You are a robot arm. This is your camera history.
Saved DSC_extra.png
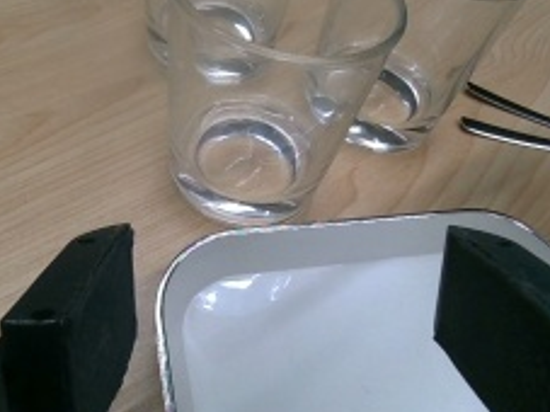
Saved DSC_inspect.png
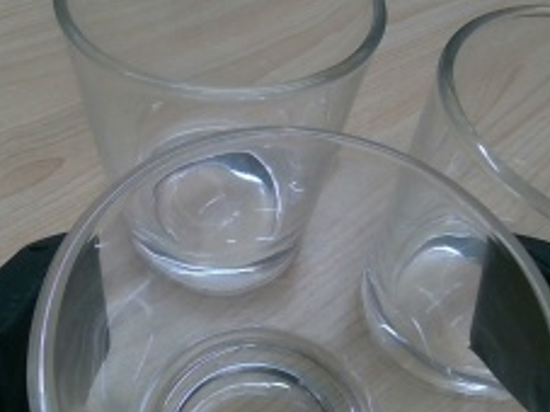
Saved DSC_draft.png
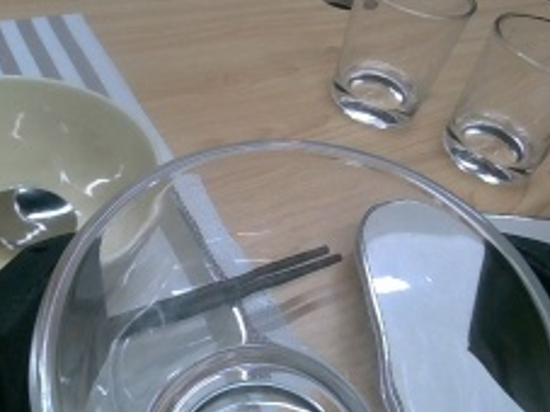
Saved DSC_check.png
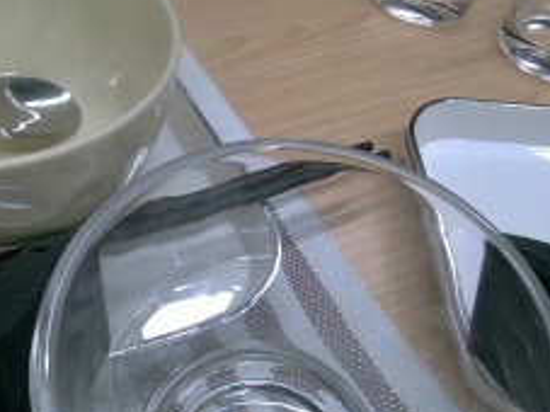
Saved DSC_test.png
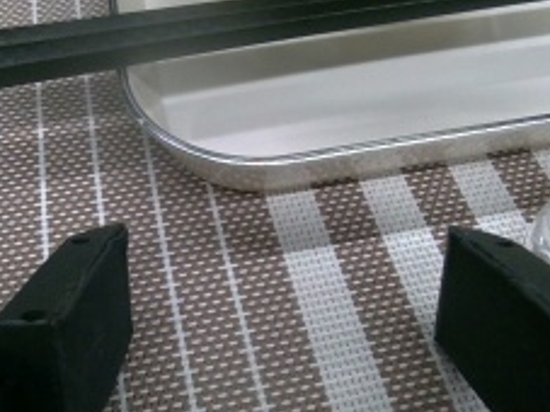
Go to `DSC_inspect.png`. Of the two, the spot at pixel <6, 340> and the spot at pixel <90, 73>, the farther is the spot at pixel <90, 73>.
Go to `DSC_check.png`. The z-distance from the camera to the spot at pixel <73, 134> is 8 in.
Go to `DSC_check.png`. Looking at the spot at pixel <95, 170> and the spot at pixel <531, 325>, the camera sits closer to the spot at pixel <531, 325>.
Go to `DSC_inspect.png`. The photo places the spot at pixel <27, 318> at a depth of 3 in.
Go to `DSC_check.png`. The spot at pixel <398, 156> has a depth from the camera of 10 in.
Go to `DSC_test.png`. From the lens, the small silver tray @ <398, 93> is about 6 in away.
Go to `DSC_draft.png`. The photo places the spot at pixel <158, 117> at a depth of 13 in.
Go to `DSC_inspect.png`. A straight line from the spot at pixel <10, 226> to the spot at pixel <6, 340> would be 5 in long.
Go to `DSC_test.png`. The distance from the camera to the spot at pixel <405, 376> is 4 in.
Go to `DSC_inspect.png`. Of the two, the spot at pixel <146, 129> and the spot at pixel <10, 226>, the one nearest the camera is the spot at pixel <146, 129>.
